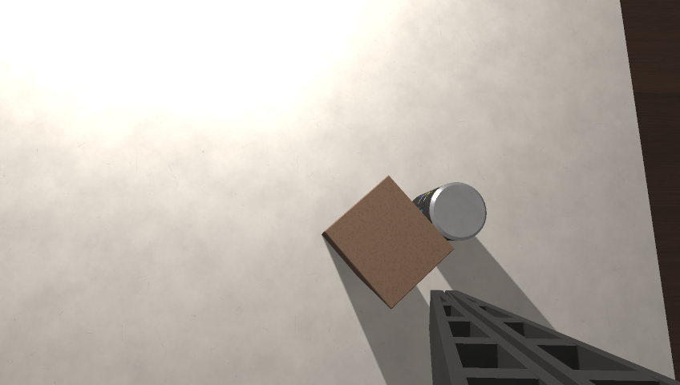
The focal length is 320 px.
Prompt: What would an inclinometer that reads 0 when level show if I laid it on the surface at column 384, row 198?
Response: 0 deg.

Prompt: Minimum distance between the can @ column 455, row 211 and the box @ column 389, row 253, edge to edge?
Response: 4 cm.

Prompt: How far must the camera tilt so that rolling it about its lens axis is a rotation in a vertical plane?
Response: 81 deg.

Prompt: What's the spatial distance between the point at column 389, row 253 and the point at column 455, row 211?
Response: 17 cm.

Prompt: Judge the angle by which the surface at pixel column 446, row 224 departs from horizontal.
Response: 0 deg.

